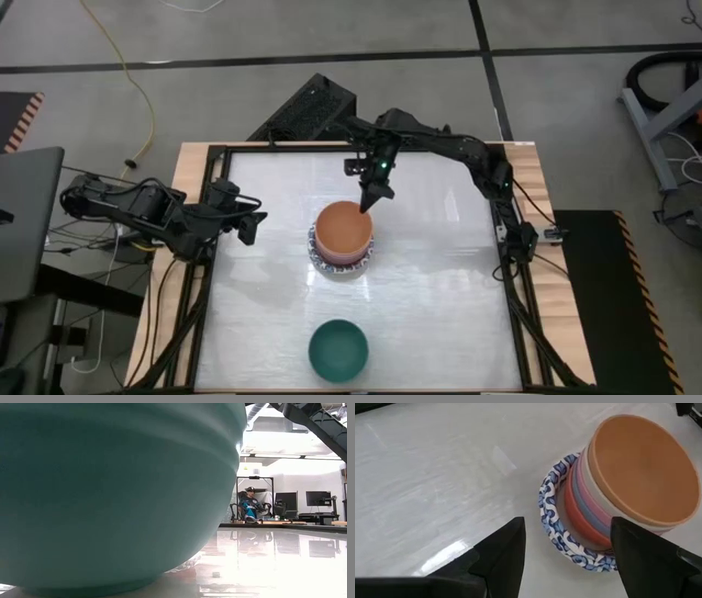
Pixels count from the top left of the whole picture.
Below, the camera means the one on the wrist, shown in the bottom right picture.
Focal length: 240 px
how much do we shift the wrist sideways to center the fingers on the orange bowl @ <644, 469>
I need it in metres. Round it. Close to 0.13 m right.
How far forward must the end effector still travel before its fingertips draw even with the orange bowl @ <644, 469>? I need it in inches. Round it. 9 in ahead.
